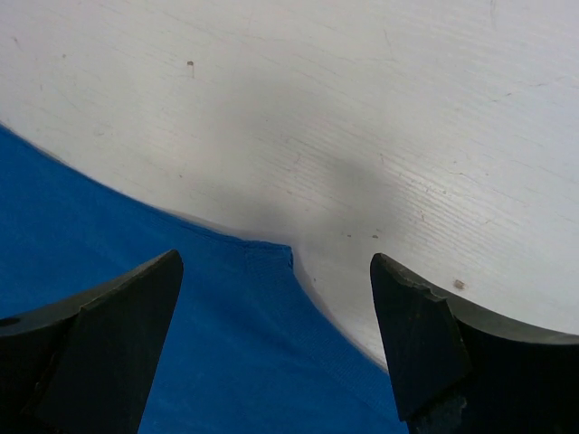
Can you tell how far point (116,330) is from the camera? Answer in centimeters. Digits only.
9.5
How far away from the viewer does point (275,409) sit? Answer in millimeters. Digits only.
229
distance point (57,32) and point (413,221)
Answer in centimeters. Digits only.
25.3
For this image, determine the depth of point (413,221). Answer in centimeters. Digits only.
20.3
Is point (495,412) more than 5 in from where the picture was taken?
No
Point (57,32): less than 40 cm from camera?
Yes
